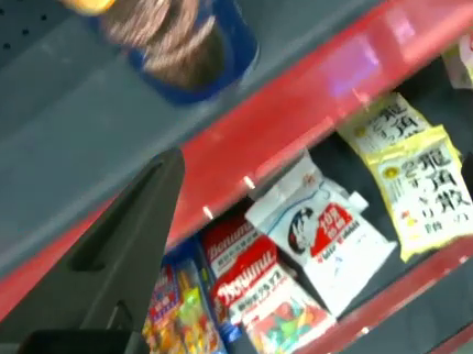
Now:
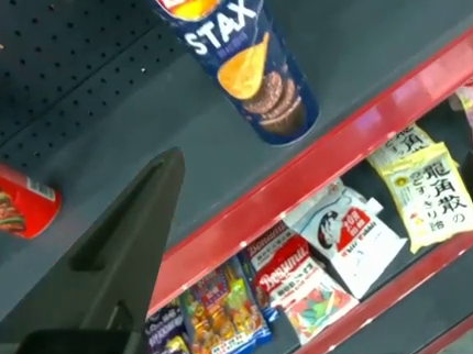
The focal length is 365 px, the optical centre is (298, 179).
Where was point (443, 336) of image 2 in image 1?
[436, 350]
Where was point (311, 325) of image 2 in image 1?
[278, 349]
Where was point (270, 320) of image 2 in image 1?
[228, 340]
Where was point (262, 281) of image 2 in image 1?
[220, 292]
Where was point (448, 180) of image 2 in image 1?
[448, 172]
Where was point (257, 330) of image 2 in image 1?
[212, 353]
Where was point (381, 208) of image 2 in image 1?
[365, 205]
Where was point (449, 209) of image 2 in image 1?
[449, 207]
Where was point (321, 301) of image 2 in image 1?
[291, 319]
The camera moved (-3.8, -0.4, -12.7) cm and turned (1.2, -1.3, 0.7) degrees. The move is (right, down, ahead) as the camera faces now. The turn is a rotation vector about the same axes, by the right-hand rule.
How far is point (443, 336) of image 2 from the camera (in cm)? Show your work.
Same point in image 1: (436, 350)
Lens distortion: small
Without the rotation = (436, 350) rotated by (-1.2, 1.3, -0.7) degrees = (449, 359)
Parallax in y = 359 - 336 = 23 px
Pixels from centre = 359 - 179 = 180 px
Depth = (focal length · move down - pixels from centre · move ahead) / parallax = (365 · (-0.4) - 180 · (-12.7)) / 23 = (-146 - (-2286)) / 23 = 2140 / 23 = 93.0 cm
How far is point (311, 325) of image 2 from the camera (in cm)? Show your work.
Same point in image 1: (278, 349)
Lens distortion: small
Without the rotation = (278, 349) rotated by (-1.2, 1.3, -0.7) degrees = (288, 358)
Parallax in y = 358 - 325 = 33 px
Pixels from centre = 358 - 179 = 179 px
Depth = (focal length · move down - pixels from centre · move ahead) / parallax = (365 · (-0.4) - 179 · (-12.7)) / 33 = (-146 - (-2273.3)) / 33 = 2127.3 / 33 = 64.5 cm
